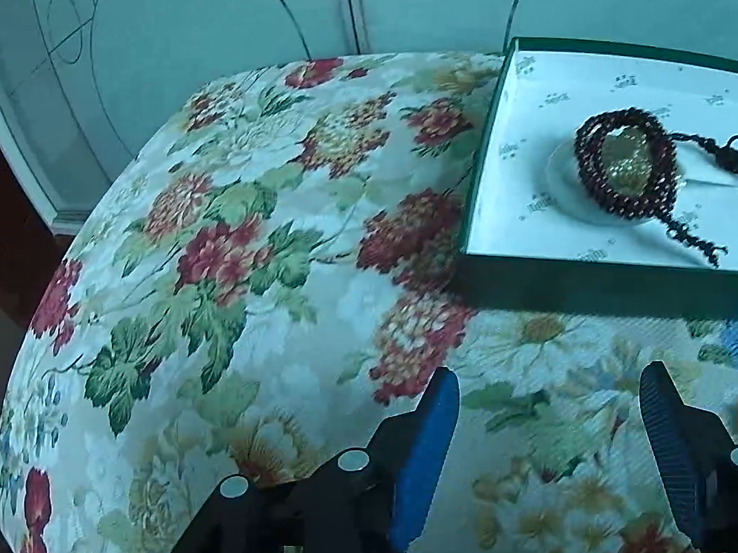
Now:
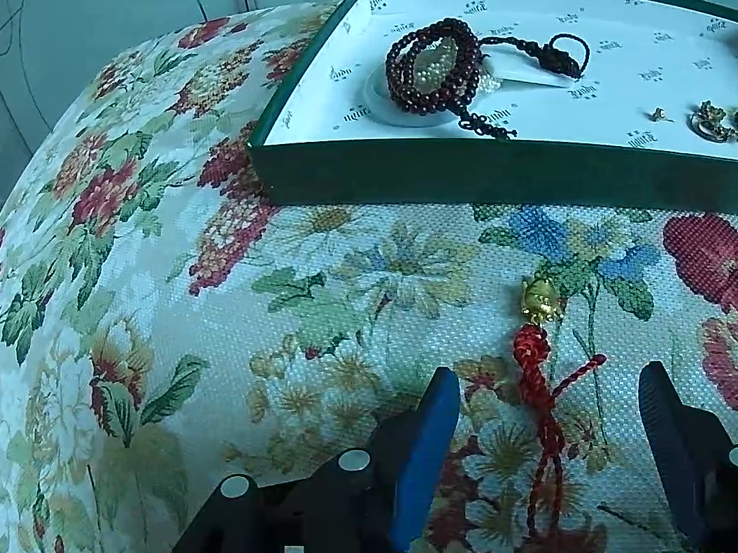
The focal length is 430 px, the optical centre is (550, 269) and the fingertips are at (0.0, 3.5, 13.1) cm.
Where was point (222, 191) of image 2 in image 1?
[395, 279]
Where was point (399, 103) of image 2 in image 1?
[602, 204]
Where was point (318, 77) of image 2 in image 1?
[493, 156]
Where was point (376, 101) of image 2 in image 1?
[565, 192]
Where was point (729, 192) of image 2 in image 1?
out of view
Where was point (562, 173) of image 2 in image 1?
out of view
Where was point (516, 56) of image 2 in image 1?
[696, 153]
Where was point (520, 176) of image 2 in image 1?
[734, 300]
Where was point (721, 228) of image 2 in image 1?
out of view
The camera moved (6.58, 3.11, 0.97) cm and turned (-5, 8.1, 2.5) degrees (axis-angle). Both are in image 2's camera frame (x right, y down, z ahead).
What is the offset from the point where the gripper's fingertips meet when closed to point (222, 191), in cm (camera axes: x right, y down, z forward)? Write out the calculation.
Same point in image 1: (395, 279)
Lens distortion: too large to triangulate
Depth by eye ~ 16.4 cm
Right of the camera ~ -16.2 cm
Down from the camera ~ -3.9 cm
Offset = (right, down, depth) - fingertips = (-16.2, -3.9, 16.4) - (0.0, 3.5, 13.1) = (-16.2, -7.4, 3.3) cm
Between the fingers? no
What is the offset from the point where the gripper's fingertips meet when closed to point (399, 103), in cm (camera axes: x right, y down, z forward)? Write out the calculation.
Same point in image 1: (602, 204)
Lens distortion: too large to triangulate
Depth by eye ~ 18.4 cm
Right of the camera ~ -7.1 cm
Down from the camera ~ -7.8 cm
Offset = (right, down, depth) - fingertips = (-7.1, -7.8, 18.4) - (0.0, 3.5, 13.1) = (-7.1, -11.3, 5.3) cm
Between the fingers? no
